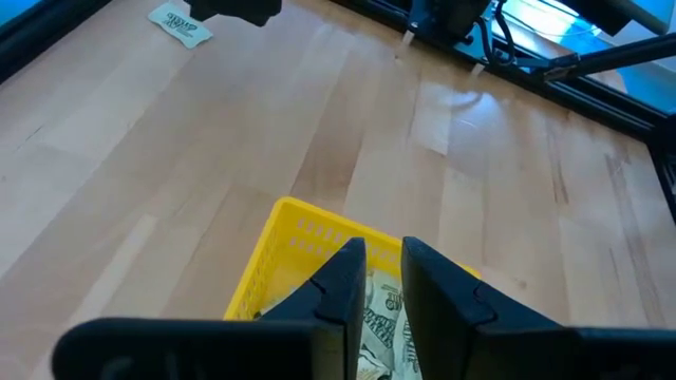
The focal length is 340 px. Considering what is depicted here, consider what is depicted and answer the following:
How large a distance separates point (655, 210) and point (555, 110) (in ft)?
0.592

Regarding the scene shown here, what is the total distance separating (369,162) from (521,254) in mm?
176

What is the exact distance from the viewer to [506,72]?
48.1 cm

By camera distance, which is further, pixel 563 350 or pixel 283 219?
pixel 283 219

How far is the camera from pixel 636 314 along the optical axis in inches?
13.42

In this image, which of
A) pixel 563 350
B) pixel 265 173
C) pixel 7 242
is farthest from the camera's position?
pixel 265 173

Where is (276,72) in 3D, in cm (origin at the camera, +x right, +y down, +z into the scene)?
(-6.9, -12.9, 36.3)

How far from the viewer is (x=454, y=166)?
0.371 metres

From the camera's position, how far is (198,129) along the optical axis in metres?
0.300

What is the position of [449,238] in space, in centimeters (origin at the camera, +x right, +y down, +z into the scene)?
(10.1, 4.2, 32.0)

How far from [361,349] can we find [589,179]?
1.278 feet

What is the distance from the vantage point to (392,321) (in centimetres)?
23.7

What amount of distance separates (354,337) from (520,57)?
546 millimetres

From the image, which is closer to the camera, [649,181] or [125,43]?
[125,43]

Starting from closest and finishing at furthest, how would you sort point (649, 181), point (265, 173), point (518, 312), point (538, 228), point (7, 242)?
point (518, 312) < point (7, 242) < point (265, 173) < point (538, 228) < point (649, 181)

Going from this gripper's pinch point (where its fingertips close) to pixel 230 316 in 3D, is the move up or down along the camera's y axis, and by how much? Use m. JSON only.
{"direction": "down", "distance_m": 0.046}

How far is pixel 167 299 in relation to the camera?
0.226 metres

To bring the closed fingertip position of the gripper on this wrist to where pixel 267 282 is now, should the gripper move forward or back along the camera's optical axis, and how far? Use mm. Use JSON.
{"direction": "forward", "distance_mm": 137}

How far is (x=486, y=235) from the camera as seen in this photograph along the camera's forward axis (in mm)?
335

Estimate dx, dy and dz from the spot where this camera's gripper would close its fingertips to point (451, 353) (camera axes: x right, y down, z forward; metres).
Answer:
(0.011, 0.012, -0.044)

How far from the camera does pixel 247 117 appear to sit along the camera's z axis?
322 mm

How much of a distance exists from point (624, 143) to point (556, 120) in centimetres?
12.5

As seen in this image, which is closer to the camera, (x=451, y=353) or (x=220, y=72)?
(x=451, y=353)

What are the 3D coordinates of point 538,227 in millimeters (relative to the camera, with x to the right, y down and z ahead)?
(210, 36, 362)

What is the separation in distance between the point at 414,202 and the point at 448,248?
0.053 metres

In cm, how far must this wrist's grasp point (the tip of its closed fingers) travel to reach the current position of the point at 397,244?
12.9

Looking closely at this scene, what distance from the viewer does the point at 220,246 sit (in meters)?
0.254
